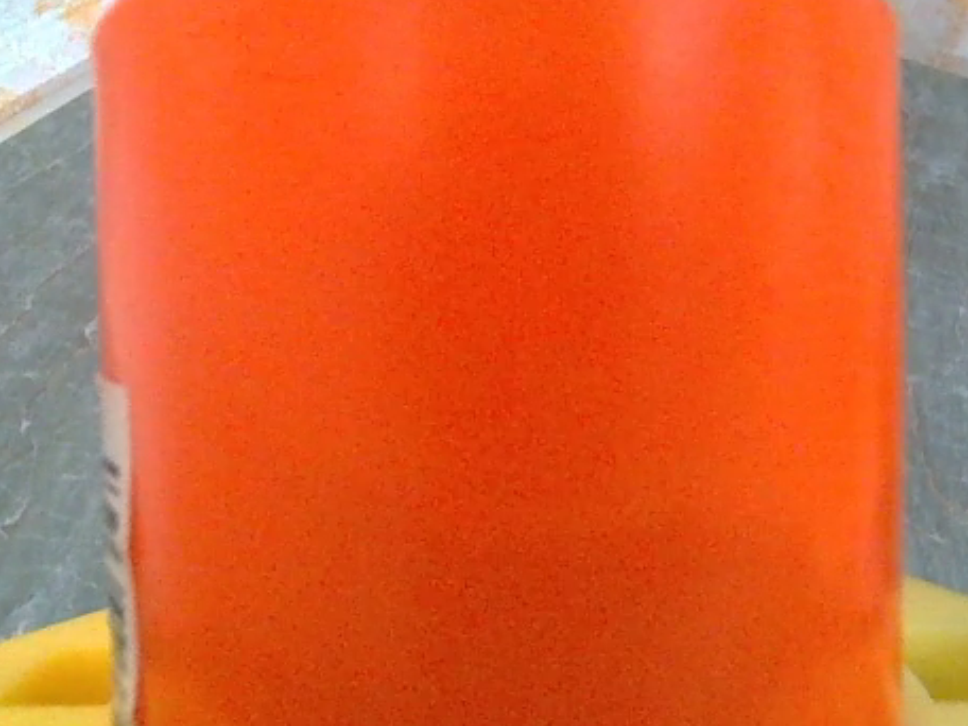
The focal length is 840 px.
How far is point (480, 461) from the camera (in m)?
0.046
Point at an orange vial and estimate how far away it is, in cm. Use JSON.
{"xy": [502, 183], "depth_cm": 4.5}
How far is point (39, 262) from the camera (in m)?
0.417
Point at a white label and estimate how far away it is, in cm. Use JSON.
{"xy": [119, 502], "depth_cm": 5.6}
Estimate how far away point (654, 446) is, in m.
0.047
